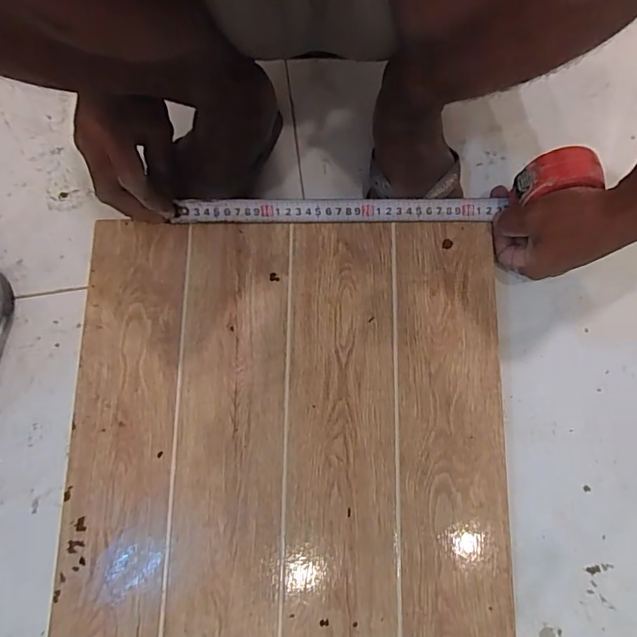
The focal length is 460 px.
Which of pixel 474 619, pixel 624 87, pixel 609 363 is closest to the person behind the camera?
pixel 474 619

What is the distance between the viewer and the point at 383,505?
15.15 inches

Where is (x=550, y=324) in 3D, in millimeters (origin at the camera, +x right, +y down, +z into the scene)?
(242, 6, 448)

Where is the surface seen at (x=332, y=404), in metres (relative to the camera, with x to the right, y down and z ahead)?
(0.015, 0.080, 0.417)

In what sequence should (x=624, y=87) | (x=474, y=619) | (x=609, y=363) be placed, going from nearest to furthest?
(x=474, y=619), (x=609, y=363), (x=624, y=87)

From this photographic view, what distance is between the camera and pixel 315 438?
1.347ft

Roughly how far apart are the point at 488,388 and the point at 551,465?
9.7 centimetres

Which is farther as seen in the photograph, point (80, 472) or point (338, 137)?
point (338, 137)

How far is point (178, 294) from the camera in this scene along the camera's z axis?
0.47 metres

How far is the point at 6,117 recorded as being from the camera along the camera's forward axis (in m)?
0.64

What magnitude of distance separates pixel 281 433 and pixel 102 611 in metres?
0.21

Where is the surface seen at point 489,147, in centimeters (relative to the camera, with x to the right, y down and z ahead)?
(20.4, -19.9, 54.0)

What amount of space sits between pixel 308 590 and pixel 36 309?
40.6 cm

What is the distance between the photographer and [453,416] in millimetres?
398

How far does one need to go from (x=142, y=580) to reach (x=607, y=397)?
45.9 centimetres

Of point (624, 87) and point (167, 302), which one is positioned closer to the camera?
point (167, 302)

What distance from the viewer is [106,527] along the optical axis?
0.41m

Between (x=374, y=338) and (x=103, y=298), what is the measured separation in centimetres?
26.8

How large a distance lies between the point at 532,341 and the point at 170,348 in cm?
35.7

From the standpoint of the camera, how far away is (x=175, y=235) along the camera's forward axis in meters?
0.49

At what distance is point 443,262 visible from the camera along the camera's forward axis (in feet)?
1.45

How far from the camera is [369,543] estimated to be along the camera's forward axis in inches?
14.84

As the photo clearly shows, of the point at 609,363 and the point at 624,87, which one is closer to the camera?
the point at 609,363
